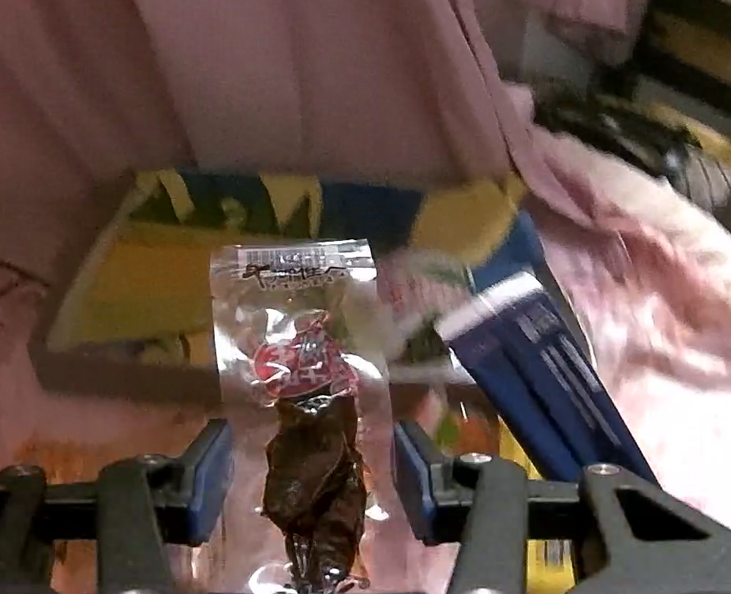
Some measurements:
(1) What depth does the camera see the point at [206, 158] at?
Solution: I'd estimate 51.2 centimetres.
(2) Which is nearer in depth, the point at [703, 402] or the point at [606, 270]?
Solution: It's the point at [703, 402].
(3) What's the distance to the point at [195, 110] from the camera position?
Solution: Roughly 46.8 centimetres.
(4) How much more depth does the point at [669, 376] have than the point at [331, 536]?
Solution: Looks like 28.3 centimetres.
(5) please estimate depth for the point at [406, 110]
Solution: Roughly 51.5 centimetres.
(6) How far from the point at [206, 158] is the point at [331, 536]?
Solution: Roughly 44.3 centimetres in a straight line.
